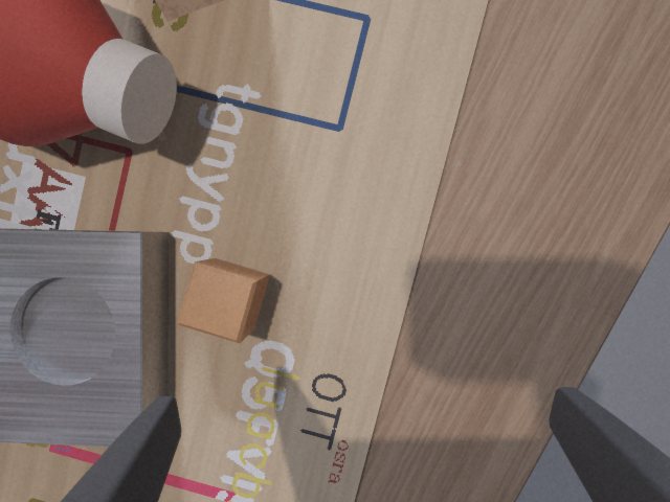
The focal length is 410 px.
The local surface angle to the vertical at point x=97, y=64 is 81 degrees.
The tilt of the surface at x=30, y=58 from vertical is 53 degrees.
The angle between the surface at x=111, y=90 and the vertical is 77 degrees.
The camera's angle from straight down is 4 degrees.
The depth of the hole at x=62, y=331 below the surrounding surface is 0.2 inches.
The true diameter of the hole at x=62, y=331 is 1.6 inches.
